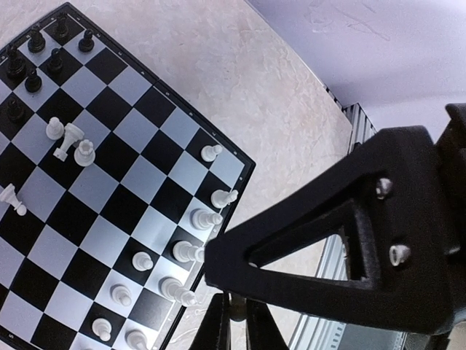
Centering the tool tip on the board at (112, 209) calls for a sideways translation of 3.9 inches to the left.
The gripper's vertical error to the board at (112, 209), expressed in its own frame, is 0.9 inches down.
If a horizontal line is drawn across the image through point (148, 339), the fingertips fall above it.
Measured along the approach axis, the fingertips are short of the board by 3.9 inches.
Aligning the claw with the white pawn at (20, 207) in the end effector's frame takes 6.2 inches to the left and 0.1 inches up.
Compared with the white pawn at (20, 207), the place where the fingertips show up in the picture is lower.
